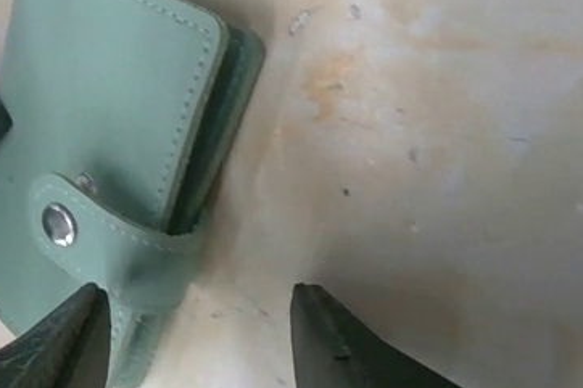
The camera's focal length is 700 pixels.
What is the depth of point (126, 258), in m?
0.152
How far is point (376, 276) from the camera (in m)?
0.142
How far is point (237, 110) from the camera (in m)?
0.154
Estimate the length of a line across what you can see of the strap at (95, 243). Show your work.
Physical span ≈ 4.3 cm
Edges: (28, 217), (189, 280)
Span in the image = √((189 − 28)² + (280 − 217)²) = 173 px
